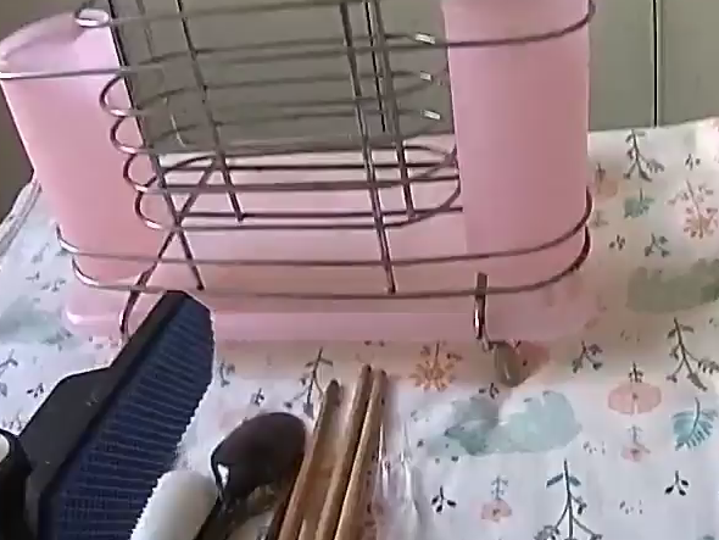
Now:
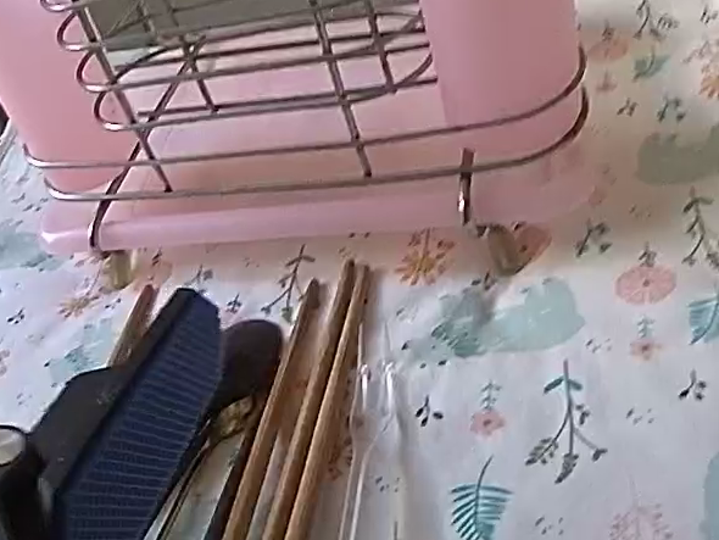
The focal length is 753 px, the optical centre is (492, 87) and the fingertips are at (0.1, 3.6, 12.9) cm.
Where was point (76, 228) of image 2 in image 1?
[103, 314]
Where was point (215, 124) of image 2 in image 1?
[248, 234]
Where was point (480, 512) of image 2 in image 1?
out of view
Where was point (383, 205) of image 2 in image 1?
[401, 318]
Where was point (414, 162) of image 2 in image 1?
[435, 283]
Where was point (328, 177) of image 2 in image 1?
[352, 289]
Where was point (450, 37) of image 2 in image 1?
[479, 176]
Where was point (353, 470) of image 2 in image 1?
out of view
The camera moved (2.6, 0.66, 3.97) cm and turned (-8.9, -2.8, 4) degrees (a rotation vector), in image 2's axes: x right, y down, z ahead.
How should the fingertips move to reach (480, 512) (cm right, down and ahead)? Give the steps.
Same point in image 1: out of view, so can't triangulate
Depth by eye ≈ 20.6 cm
Right of the camera ≈ -0.4 cm
Down from the camera ≈ 13.2 cm
From the fingertips = (right, down, depth) − fingertips = (-0.4, 13.2, 20.6) − (0.1, 3.6, 12.9) = (-0.5, 9.6, 7.7) cm
Between the fingers? no
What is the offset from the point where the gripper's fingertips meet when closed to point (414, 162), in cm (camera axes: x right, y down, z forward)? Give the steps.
Same point in image 1: (435, 283)
Lens distortion: small
Corrected for the turn = (435, 283) rotated by (8.9, 2.8, -4) degrees = (482, 164)
Parallax in x = 482 − 414 = 68 px
Pixels from centre = 482 − 492 = -10 px
Depth = (focal length × move right − pixels from centre × move ahead) / parallax = (753 × 2.6 − (-10) × 3.97) / 68 = (1957.8 − (-39.7)) / 68 = 1997.5 / 68 = 29.4 cm
Right of the camera = (x − centre x) × depth / focal length = (414 − 492) × 29.4 / 753 = -3.0 cm
Down from the camera = (y − centre y) × depth / focal length = (162 − 87) × 29.4 / 753 = 2.9 cm
From the fingertips = (right, down, depth) − fingertips = (-3.0, 2.9, 29.4) − (0.1, 3.6, 12.9) = (-3.1, -0.7, 16.5) cm
Between the fingers? no
